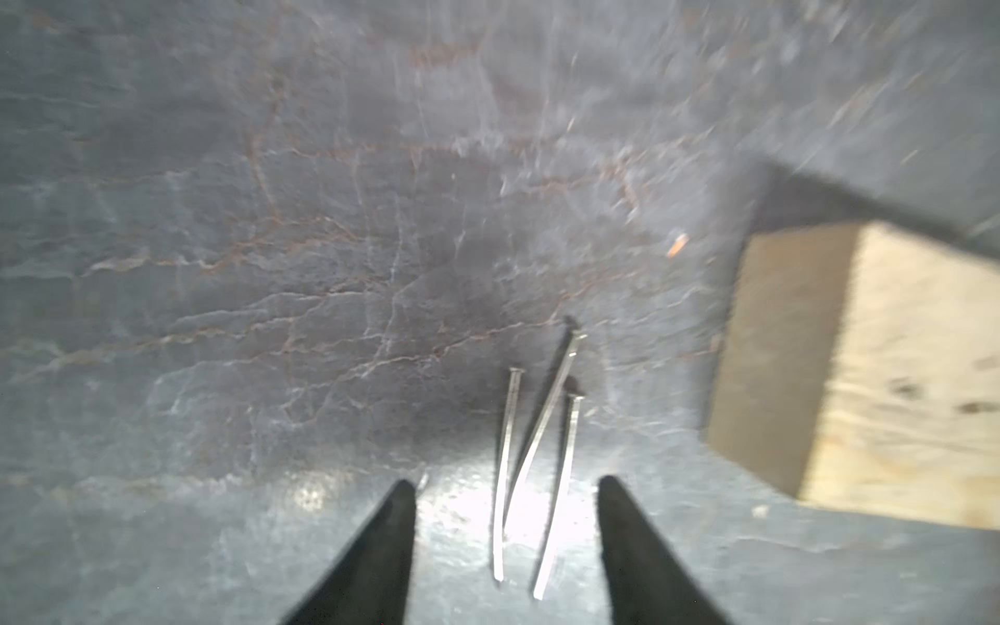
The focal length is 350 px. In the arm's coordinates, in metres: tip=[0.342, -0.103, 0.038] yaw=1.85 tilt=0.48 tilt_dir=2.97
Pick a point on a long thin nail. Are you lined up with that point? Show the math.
Long thin nail: at (578, 335)
Going straight down, the gripper lands at: (488, 457)
Offset right in the picture ≈ 0.032 m
Offset up in the picture ≈ 0.039 m
Picture right, in the arm's axes = (cos(yaw), sin(yaw)) = (cos(1.85), sin(1.85)) = (-0.276, 0.961)
Picture up, in the arm's axes = (-sin(yaw), cos(yaw)) = (-0.961, -0.276)
Move = offset right × picture right + offset up × picture up = 0.032 × (-0.276, 0.961) + 0.039 × (-0.961, -0.276) = (-0.046, 0.020) m
Target = tip + move = (0.342, -0.103) + (-0.046, 0.020) = (0.296, -0.083) m
Distance to move = √((-0.046)² + 0.020²) = 0.050 m
Lined up (within 0.02 m)? 0.050 ≥ 0.02, so no
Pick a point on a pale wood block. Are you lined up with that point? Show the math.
Pale wood block: at (855, 404)
Going straight down, the gripper lands at: (488, 457)
Offset right in the picture ≈ 0.101 m
Offset up in the picture ≈ 0.022 m
Picture right, in the arm's axes = (cos(yaw), sin(yaw)) = (cos(1.85), sin(1.85)) = (-0.276, 0.961)
Picture up, in the arm's axes = (-sin(yaw), cos(yaw)) = (-0.961, -0.276)
Move = offset right × picture right + offset up × picture up = 0.101 × (-0.276, 0.961) + 0.022 × (-0.961, -0.276) = (-0.049, 0.091) m
Target = tip + move = (0.342, -0.103) + (-0.049, 0.091) = (0.293, -0.012) m
Distance to move = √((-0.049)² + 0.091²) = 0.103 m
Lined up (within 0.02 m)? 0.103 ≥ 0.02, so no
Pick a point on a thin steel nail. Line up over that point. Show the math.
Thin steel nail: at (515, 372)
Going straight down, the gripper lands at: (488, 457)
Offset right in the picture ≈ 0.010 m
Offset up in the picture ≈ 0.027 m
Picture right, in the arm's axes = (cos(yaw), sin(yaw)) = (cos(1.85), sin(1.85)) = (-0.276, 0.961)
Picture up, in the arm's axes = (-sin(yaw), cos(yaw)) = (-0.961, -0.276)
Move = offset right × picture right + offset up × picture up = 0.010 × (-0.276, 0.961) + 0.027 × (-0.961, -0.276) = (-0.029, 0.002) m
Target = tip + move = (0.342, -0.103) + (-0.029, 0.002) = (0.313, -0.101) m
Distance to move = √((-0.029)² + 0.002²) = 0.029 m
Lined up before the move (within 0.02 m)? 0.029 ≥ 0.02, so no
